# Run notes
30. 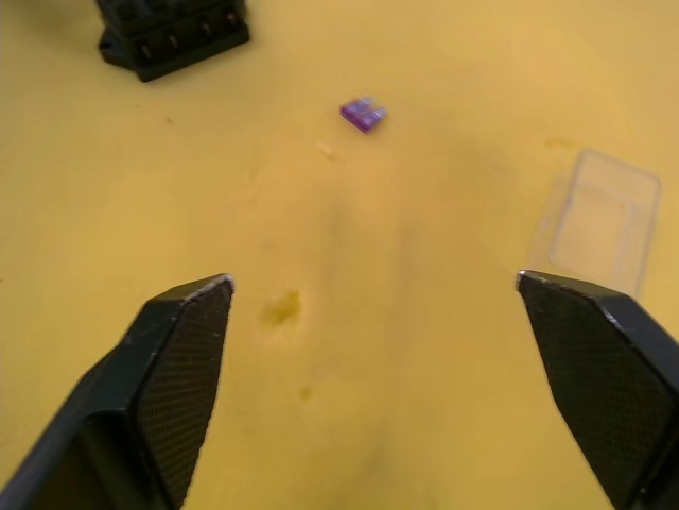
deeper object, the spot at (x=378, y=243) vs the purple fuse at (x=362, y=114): The purple fuse at (x=362, y=114).
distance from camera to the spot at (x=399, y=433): 14.0 centimeters.
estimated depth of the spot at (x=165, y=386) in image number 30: 6.5 centimeters.
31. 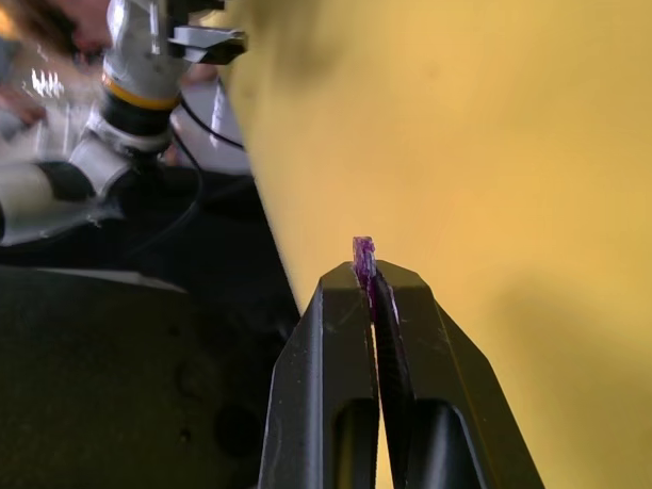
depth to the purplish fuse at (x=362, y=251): 10.0 centimeters.
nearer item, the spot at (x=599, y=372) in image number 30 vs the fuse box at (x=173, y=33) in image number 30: The spot at (x=599, y=372) in image number 30.
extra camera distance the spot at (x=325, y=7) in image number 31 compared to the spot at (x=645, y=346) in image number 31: 10.9 centimeters.
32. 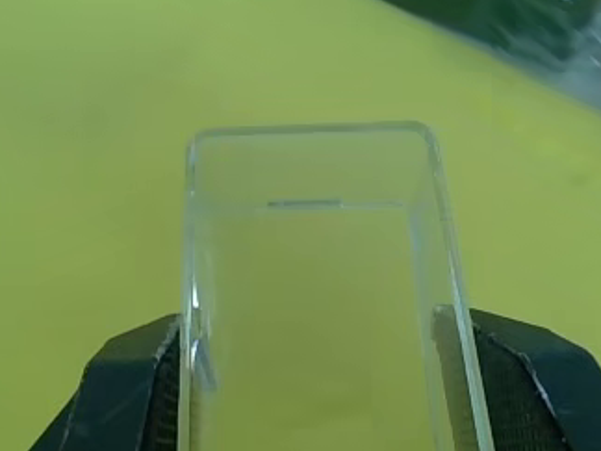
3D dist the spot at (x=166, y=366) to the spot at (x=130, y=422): 1.2 centimeters.
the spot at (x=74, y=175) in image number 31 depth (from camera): 33.9 centimeters.
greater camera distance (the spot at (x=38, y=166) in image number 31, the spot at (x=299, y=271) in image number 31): The spot at (x=38, y=166) in image number 31.
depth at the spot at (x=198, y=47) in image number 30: 21.5 centimeters.
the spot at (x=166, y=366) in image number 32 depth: 7.9 centimeters.
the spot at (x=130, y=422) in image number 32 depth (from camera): 6.7 centimeters.
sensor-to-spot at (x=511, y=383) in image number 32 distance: 7.7 centimeters.
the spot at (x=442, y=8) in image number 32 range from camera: 32.0 centimeters.
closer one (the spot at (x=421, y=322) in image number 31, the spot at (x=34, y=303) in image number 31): The spot at (x=421, y=322) in image number 31.
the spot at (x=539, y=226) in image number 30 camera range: 18.6 centimeters.
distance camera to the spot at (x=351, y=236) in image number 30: 18.1 centimeters.
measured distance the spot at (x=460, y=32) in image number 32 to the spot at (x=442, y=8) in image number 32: 2.0 centimeters.
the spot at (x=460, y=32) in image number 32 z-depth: 30.6 centimeters.
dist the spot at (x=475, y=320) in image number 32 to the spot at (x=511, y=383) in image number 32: 1.6 centimeters.
